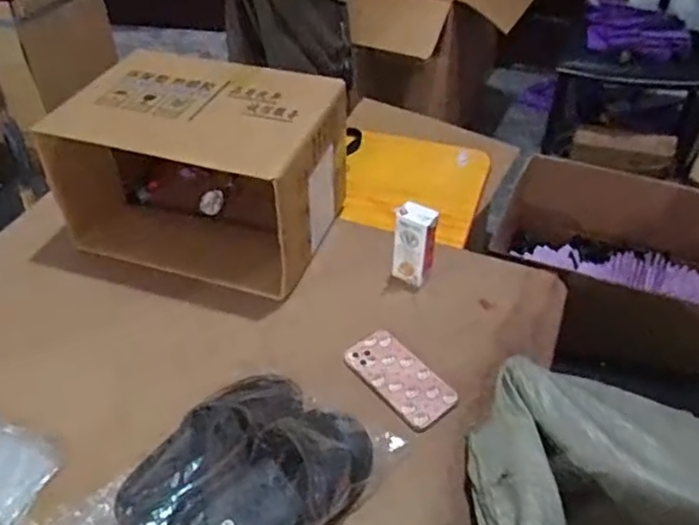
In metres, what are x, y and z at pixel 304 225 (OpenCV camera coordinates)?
(-0.067, -0.056, 0.931)

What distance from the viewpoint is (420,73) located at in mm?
1856

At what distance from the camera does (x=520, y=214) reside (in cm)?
144.2

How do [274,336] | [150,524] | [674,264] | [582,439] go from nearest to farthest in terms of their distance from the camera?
[150,524] < [582,439] < [274,336] < [674,264]

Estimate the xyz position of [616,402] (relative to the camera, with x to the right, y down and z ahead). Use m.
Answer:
(0.324, 0.170, 0.755)

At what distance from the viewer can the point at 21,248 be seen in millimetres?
1017

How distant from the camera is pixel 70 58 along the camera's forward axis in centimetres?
184.2

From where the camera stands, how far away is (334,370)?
0.961m

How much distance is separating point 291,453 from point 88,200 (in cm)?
56.2

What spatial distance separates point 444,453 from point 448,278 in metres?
0.292

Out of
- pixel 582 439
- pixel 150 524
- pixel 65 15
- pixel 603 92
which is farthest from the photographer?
pixel 603 92

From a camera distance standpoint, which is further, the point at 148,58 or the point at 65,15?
the point at 65,15

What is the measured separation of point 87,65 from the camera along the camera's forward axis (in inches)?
74.67

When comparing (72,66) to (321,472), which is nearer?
(321,472)

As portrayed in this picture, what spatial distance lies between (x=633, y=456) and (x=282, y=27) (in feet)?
4.523

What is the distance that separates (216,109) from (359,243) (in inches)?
11.76

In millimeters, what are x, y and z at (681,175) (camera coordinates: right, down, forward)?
(978, -257, 1831)

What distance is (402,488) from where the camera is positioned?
752 millimetres

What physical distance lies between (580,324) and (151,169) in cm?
83.2

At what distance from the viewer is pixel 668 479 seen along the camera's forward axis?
0.666 m

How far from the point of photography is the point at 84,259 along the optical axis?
1.037 m

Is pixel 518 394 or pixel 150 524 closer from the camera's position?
pixel 150 524

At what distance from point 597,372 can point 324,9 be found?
3.719 feet
